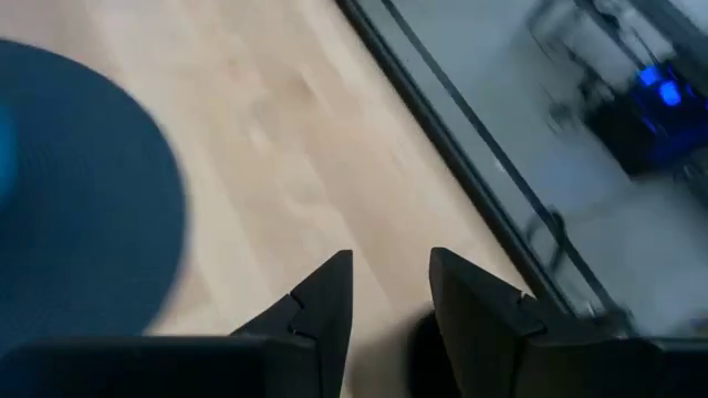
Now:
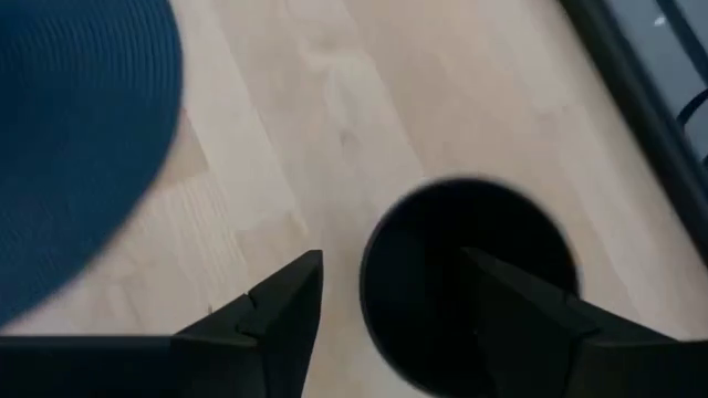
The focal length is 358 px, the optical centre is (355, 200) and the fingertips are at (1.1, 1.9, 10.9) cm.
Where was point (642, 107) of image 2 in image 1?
[505, 231]
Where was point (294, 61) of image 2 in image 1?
[281, 209]
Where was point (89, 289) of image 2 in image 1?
out of view
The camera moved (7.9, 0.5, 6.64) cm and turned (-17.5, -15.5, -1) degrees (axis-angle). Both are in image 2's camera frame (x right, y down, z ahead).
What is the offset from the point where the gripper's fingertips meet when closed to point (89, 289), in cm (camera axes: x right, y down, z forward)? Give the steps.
In image 1: out of view, so can't triangulate
Depth by eye: about 23.4 cm
Right of the camera: about -17.7 cm
Down from the camera: about 5.8 cm
Offset = (right, down, depth) - fingertips = (-17.7, 5.8, 23.4) - (1.1, 1.9, 10.9) = (-18.8, 3.9, 12.5) cm
Between the fingers? no
